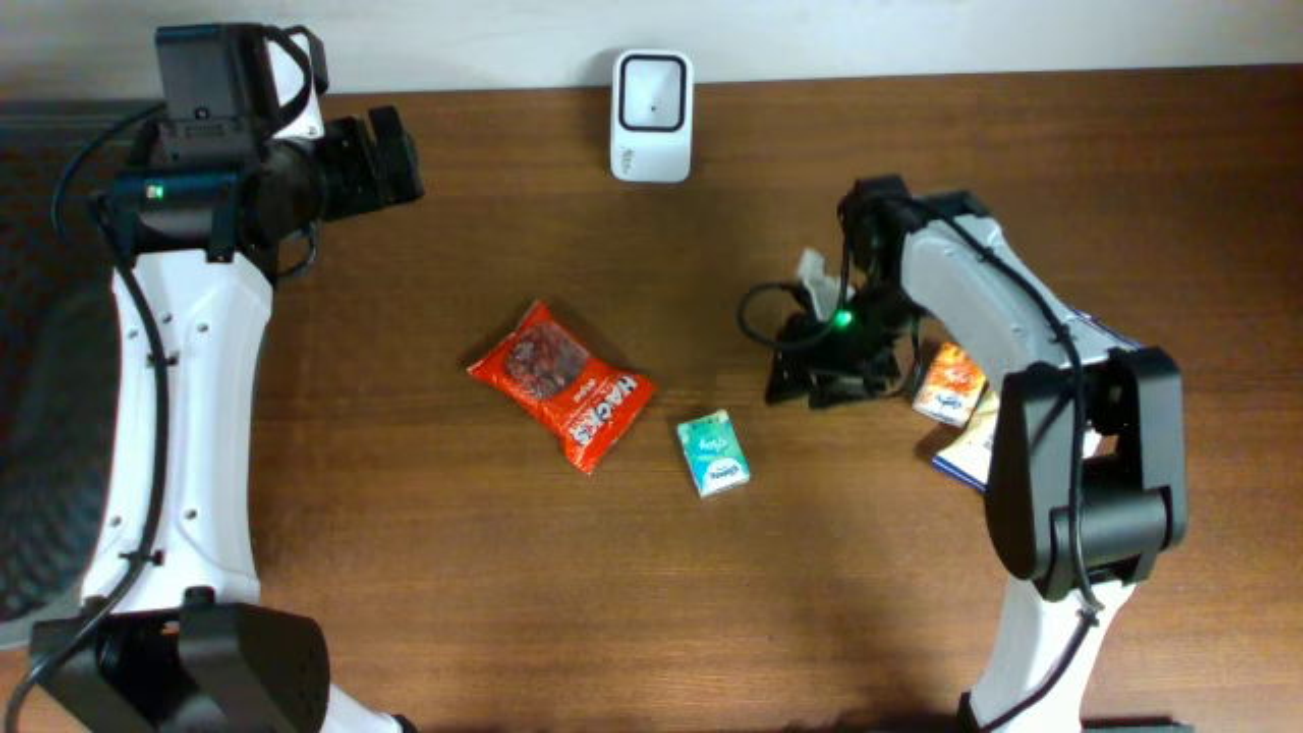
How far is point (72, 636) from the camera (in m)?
0.402
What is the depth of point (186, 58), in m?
0.510
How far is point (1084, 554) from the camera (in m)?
0.517
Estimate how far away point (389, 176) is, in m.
0.667
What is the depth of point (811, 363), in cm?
79.0
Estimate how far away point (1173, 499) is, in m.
0.513
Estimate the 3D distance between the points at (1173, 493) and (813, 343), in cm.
34.1
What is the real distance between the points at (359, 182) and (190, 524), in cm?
30.3
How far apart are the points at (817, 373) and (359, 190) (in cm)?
39.3
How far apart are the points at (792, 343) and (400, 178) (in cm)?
36.4
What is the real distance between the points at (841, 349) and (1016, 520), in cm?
28.7
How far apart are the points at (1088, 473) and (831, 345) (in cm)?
30.0
